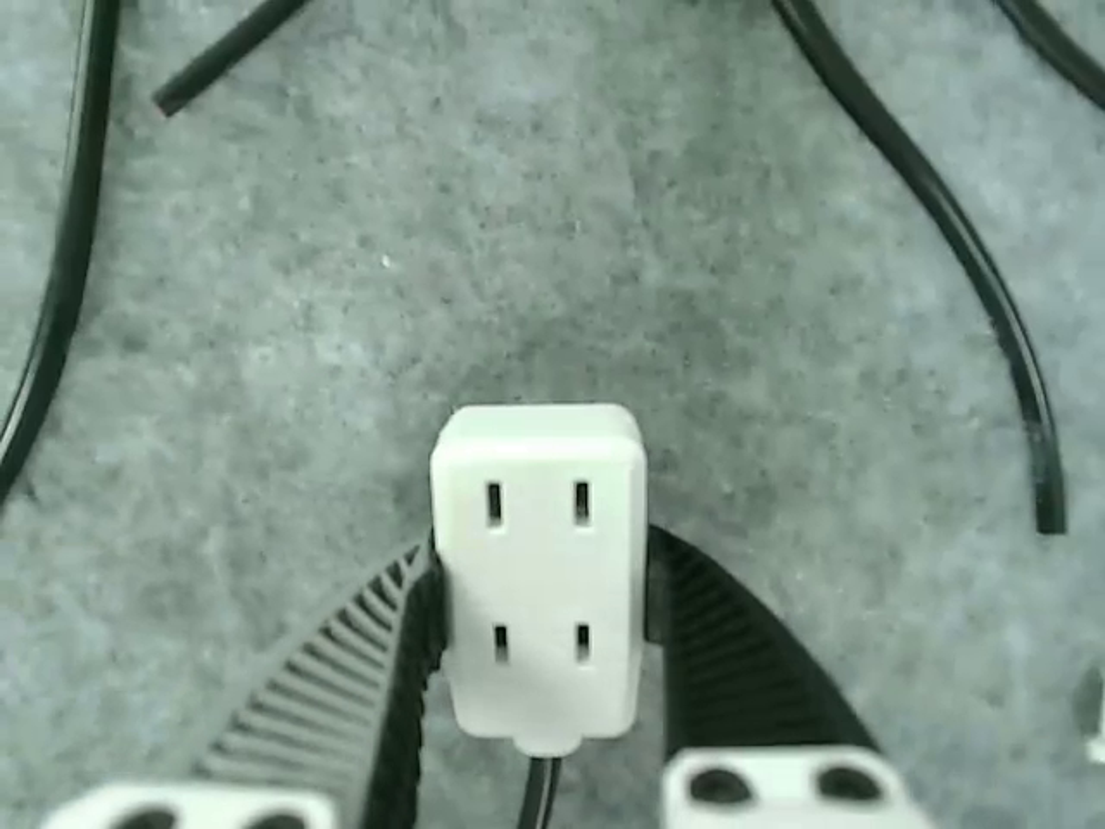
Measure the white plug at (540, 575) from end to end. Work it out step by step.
Real size ≈ 5.2 cm
Endpoints: (537, 407), (545, 755)
Size in the image = √((545 - 537)² + (755 - 407)²) = 348 px
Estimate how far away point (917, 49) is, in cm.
12.7
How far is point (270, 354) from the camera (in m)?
0.120
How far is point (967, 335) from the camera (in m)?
0.136
